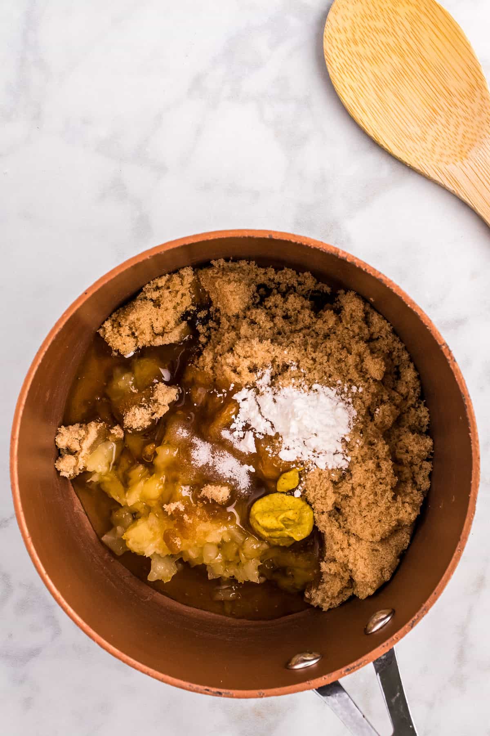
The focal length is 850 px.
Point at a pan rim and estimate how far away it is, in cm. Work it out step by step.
Pixel: (396, 633)
Opposite edges: (83, 291), (407, 630)
Size in pixels = √((407 − 83)² + (630 − 291)²) = 469 px
Actual size ≈ 17.7 cm
Distance from the camera = focal length × actual size ÷ size in pixels = 850 × 17.7 ÷ 469 = 32.1 cm
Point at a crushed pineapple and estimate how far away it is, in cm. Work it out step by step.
Pixel: (185, 525)
Opposite edges: (95, 474), (301, 588)
Size in pixels = √((301 − 95)² + (588 − 474)²) = 235 px
Actual size ≈ 9.8 cm
Distance from the camera = focal length × actual size ÷ size in pixels = 850 × 9.8 ÷ 235 = 35.4 cm
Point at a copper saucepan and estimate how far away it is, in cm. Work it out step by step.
Pixel: (213, 635)
Opposite edges: (25, 378), (422, 613)
Size in pixels = √((422 − 25)² + (613 − 378)²) = 461 px
Actual size ≈ 18.4 cm
Distance from the camera = focal length × actual size ÷ size in pixels = 850 × 18.4 ÷ 461 = 33.9 cm
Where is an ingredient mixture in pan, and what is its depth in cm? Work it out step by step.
Pixel: (250, 440)
Opposite edges: (85, 357), (411, 526)
Size in pixels = √((411 − 85)² + (526 − 357)²) = 367 px
Actual size ≈ 15.4 cm
Distance from the camera = focal length × actual size ÷ size in pixels = 850 × 15.4 ÷ 367 = 35.7 cm
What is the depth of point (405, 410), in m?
0.362
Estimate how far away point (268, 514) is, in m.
0.352
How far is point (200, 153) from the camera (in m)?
0.402
